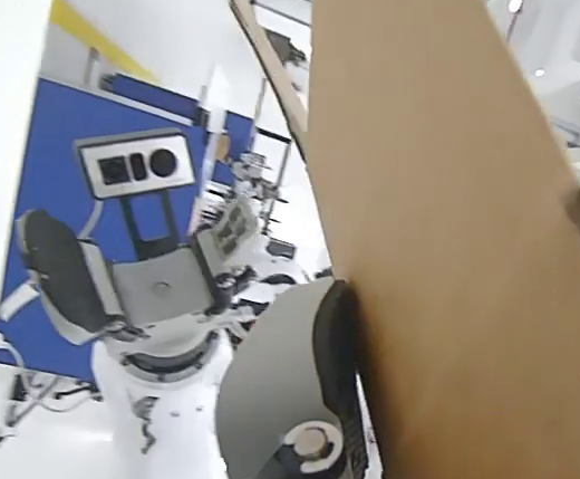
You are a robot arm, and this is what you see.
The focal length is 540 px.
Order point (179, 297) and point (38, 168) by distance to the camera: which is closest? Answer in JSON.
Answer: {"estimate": "point (179, 297)"}
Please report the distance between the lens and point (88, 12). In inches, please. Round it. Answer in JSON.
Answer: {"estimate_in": 111}
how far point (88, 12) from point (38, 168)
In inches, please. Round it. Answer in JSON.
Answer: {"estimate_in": 73}
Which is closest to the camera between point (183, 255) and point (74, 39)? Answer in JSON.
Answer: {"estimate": "point (183, 255)"}
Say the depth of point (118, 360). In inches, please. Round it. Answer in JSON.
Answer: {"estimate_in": 16}
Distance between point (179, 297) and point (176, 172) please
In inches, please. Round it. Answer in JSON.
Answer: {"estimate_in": 4}
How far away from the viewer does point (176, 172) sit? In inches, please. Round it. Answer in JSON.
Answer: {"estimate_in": 15}
